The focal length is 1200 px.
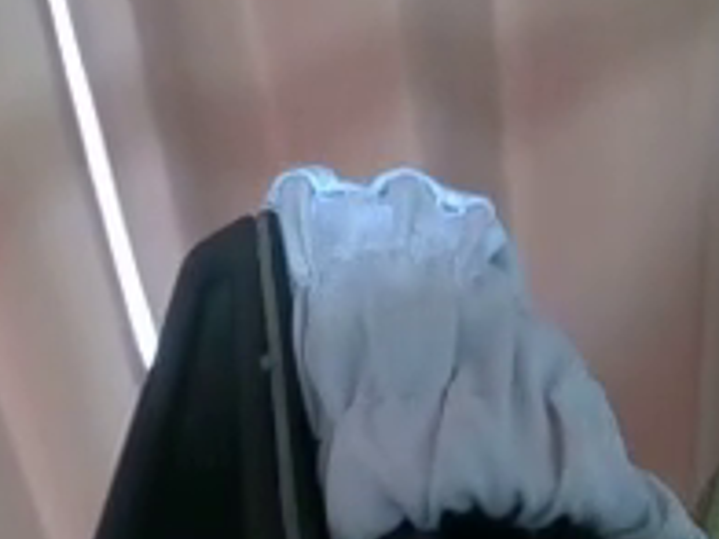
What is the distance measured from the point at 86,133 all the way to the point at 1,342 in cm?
17.1

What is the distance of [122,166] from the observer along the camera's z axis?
0.76 meters

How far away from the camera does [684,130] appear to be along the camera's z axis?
2.718 feet

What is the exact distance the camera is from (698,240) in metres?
0.88

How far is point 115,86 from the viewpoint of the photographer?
729 millimetres

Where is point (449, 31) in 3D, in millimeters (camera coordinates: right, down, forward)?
(53, -147, 757)

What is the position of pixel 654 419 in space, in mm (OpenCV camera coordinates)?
(226, 118, 964)

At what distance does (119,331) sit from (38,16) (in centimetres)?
23.6

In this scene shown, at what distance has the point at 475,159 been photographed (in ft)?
2.65

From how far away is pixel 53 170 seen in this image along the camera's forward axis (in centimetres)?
74.8

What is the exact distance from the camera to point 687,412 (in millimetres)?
970

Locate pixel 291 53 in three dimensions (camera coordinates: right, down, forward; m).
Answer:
(-0.044, -0.133, 0.744)

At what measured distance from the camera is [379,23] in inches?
29.41

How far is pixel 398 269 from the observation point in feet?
0.42
